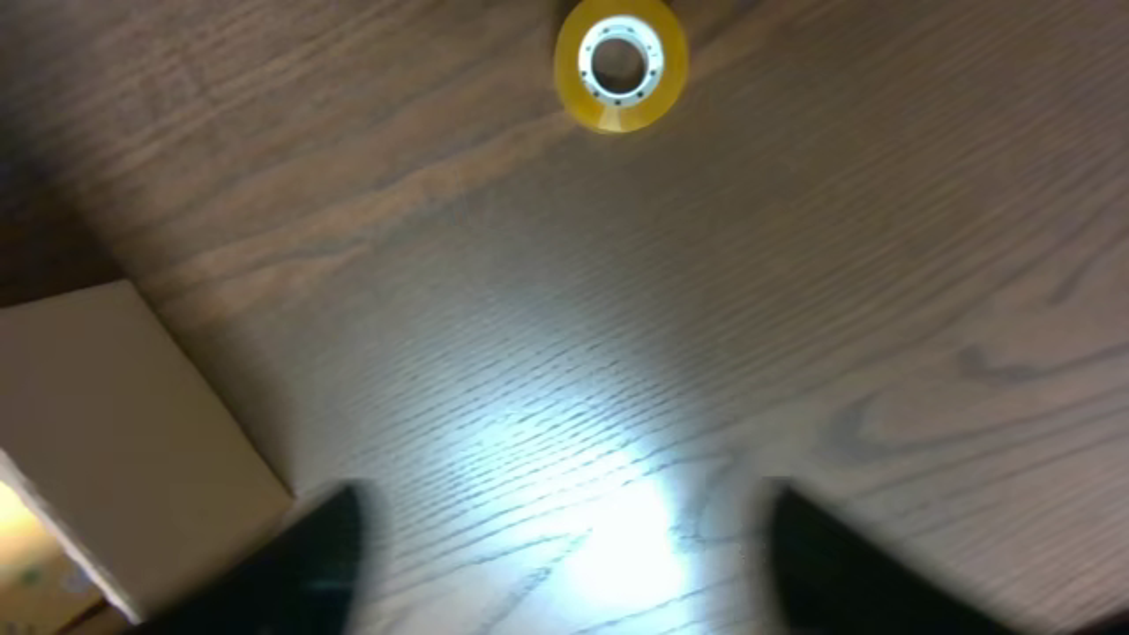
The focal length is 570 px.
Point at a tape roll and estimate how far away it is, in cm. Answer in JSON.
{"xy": [618, 108], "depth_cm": 23.9}
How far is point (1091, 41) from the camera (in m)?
0.260
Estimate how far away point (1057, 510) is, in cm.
31.6
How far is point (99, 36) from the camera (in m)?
0.238
